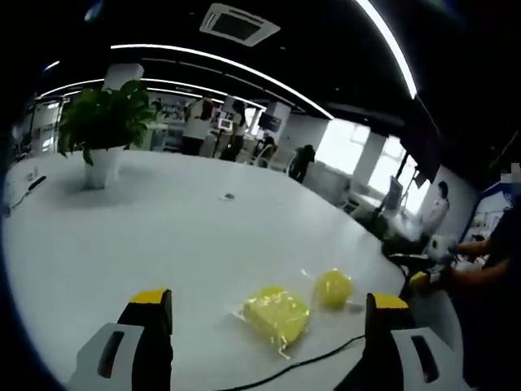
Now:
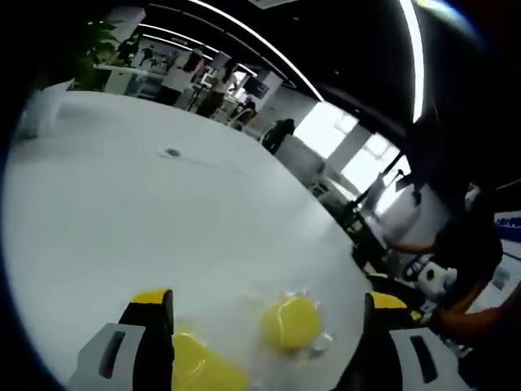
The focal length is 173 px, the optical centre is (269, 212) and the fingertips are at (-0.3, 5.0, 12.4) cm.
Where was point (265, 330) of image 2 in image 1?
[315, 293]
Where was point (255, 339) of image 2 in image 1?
[309, 298]
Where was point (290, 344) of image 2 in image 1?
[333, 299]
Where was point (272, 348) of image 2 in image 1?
[319, 304]
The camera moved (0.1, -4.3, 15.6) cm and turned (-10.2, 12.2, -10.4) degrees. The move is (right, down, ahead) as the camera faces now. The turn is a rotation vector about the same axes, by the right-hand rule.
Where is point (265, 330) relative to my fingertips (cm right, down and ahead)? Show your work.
Same point in image 1: (315, 293)
Lens distortion: too large to triangulate
Depth ≈ 19.2 cm
Right of the camera ≈ -0.5 cm
Down from the camera ≈ 15.6 cm
From the fingertips = (right, down, depth) − fingertips = (-0.5, 15.6, 19.2) − (-0.3, 5.0, 12.4) = (-0.2, 10.6, 6.8) cm
Between the fingers? no
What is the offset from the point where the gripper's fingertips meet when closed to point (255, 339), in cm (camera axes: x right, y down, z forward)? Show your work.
Same point in image 1: (309, 298)
Lens distortion: too large to triangulate
Depth ≈ 17.3 cm
Right of the camera ≈ -1.8 cm
Down from the camera ≈ 15.7 cm
From the fingertips = (right, down, depth) − fingertips = (-1.8, 15.7, 17.3) − (-0.3, 5.0, 12.4) = (-1.5, 10.7, 4.9) cm
Between the fingers? no
